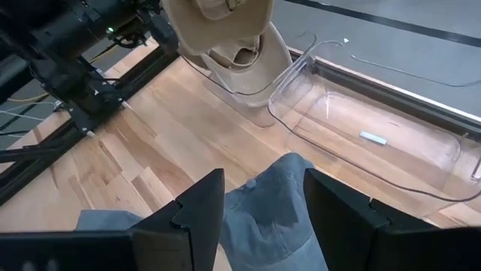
(1) If the hat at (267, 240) were perfectly sharp in this shot, would any blur on the brim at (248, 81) come from it being in front of the focus or behind the focus? Answer in JSON.
Solution: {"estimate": "behind the focus"}
(2) Is it true that the hat is closer to the camera than the brim? Answer in JSON.
Solution: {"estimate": "yes"}
